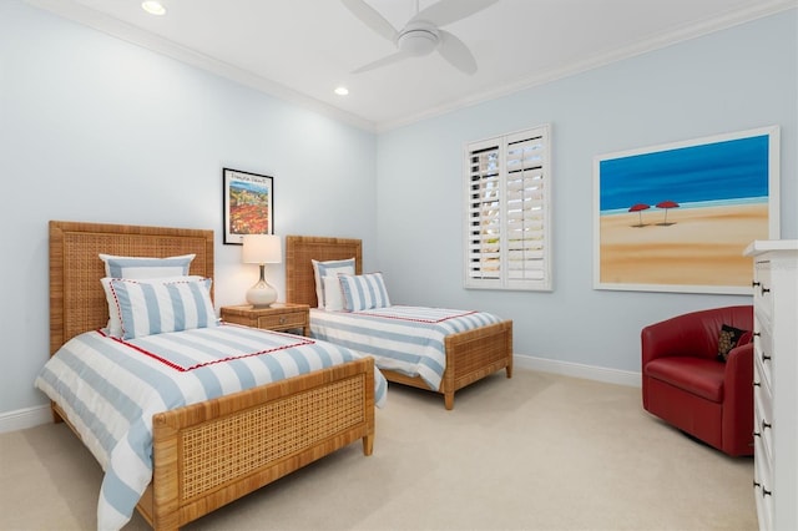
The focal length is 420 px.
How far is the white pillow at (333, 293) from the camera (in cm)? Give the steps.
Endpoints: (333, 274), (334, 311)
Physical size ≈ 38.3 cm
Size in the image = √((334 − 333)² + (311 − 274)²) = 37 px
Distance = focal length × physical size / size in the image = 420 × 38.3 / 37 = 434.8 cm
